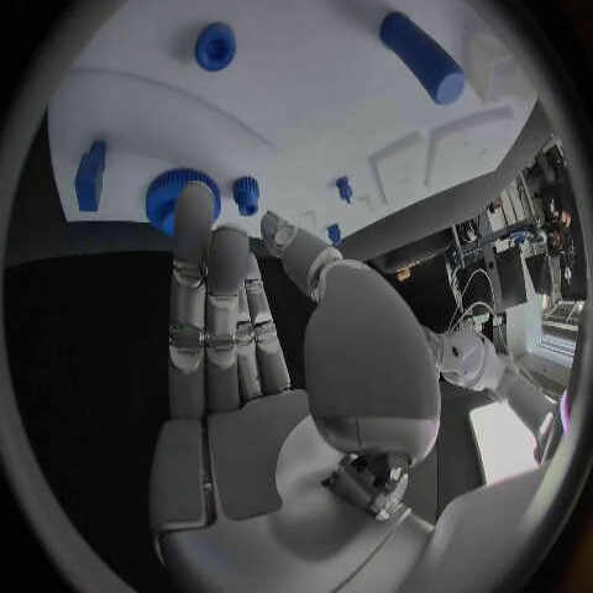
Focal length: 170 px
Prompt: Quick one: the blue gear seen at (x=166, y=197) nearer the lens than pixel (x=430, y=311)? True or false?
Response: True

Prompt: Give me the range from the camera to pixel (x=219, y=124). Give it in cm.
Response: 7cm

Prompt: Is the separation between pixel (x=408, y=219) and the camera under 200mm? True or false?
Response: False

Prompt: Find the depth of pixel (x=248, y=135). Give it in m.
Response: 0.08m

